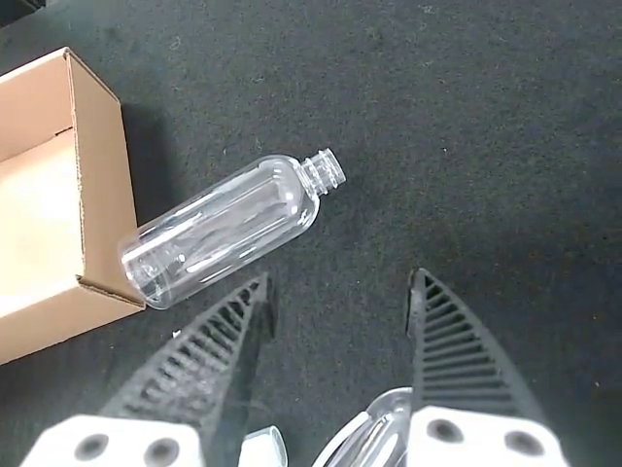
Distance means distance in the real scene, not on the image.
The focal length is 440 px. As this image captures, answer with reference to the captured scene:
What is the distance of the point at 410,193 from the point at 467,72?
0.078 meters

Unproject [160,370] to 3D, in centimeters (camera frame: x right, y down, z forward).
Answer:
(-3.1, 3.1, 9.6)

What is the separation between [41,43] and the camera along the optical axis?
356 millimetres

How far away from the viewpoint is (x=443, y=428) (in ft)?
0.245

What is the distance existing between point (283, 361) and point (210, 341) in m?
0.111

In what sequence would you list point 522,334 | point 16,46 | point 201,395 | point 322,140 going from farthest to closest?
point 16,46 → point 322,140 → point 522,334 → point 201,395

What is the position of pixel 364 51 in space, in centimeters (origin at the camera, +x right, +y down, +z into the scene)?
(3.6, -10.6, 26.7)

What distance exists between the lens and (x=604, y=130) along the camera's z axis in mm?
211

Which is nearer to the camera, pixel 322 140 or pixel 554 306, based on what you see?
pixel 554 306

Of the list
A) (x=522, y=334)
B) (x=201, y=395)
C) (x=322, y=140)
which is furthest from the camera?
(x=322, y=140)

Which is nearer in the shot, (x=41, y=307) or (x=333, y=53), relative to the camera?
(x=41, y=307)

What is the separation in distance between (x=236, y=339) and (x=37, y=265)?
0.217 meters

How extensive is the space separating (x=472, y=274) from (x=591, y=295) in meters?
0.048

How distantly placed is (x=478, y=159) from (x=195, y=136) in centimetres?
16.6

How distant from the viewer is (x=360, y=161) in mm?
239

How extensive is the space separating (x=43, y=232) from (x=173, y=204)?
0.291 feet

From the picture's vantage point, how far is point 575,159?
0.210 metres

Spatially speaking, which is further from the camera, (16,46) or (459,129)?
(16,46)

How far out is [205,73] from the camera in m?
0.294

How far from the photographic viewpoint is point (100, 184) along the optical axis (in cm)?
22.8

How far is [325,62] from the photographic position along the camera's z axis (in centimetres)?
27.1

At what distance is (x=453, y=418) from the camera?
7.5 centimetres

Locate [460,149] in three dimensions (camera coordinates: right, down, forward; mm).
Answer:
(79, -40, 227)
